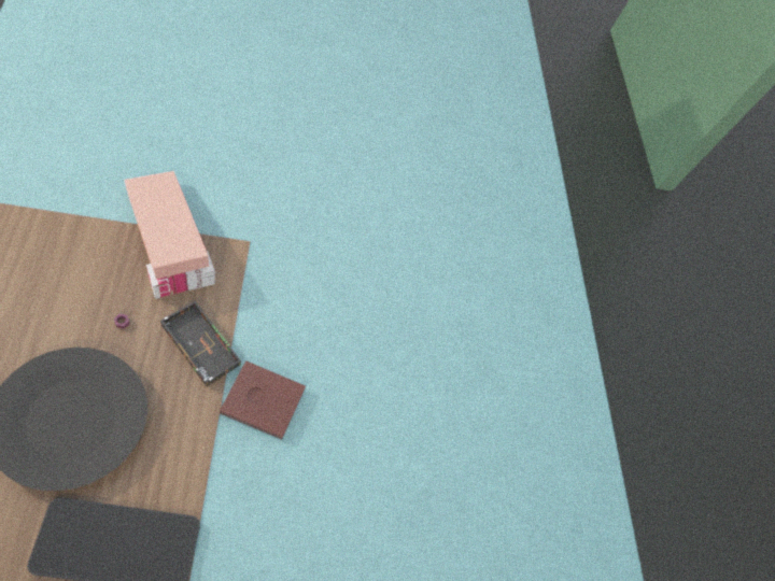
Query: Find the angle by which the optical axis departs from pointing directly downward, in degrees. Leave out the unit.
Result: 32
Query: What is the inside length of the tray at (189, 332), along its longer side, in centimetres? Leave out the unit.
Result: 9.7
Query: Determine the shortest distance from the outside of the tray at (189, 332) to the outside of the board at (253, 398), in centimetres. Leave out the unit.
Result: 0.5
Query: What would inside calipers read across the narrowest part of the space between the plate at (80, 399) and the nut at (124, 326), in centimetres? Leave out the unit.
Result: 4.0
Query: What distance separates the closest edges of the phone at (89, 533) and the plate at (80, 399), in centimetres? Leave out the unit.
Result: 1.1
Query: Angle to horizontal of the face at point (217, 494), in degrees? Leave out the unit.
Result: 0
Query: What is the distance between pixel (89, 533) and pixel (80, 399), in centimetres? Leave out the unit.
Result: 15.2
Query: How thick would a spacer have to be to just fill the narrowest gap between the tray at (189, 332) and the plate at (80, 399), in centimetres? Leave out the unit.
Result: 5.9
